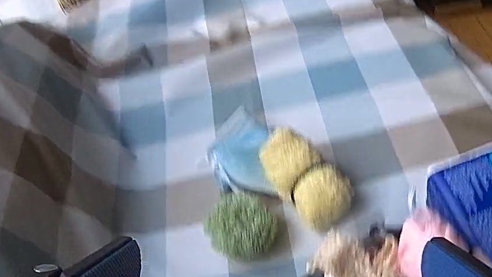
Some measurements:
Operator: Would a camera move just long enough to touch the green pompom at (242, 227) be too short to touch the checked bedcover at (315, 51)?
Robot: yes
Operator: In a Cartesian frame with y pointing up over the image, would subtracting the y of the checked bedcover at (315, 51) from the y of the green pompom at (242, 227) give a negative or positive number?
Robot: negative
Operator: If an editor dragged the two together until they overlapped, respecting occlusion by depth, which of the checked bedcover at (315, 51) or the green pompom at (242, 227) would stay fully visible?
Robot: the green pompom
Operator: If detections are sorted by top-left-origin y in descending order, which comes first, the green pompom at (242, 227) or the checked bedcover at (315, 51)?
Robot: the green pompom
